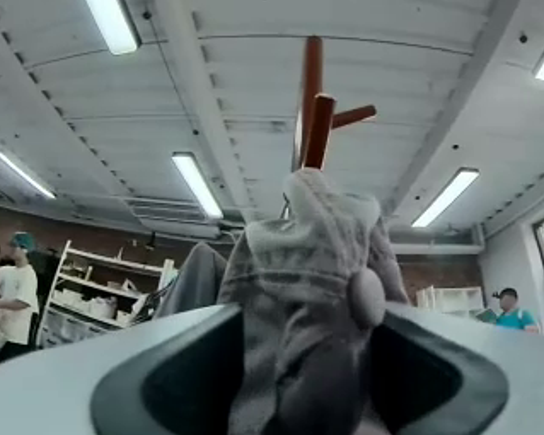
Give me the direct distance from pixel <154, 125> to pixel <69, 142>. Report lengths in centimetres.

Estimated: 140.4 centimetres.

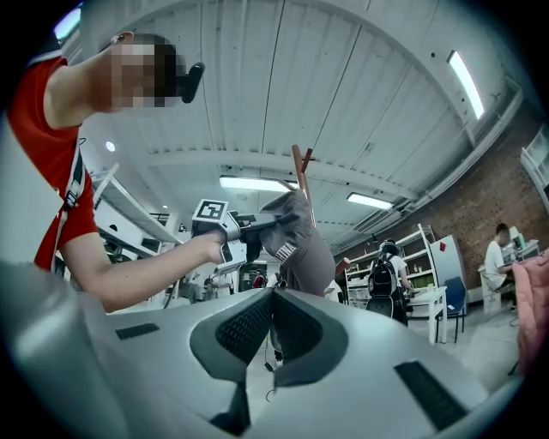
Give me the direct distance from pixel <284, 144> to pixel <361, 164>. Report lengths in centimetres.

Estimated: 137.0 centimetres.

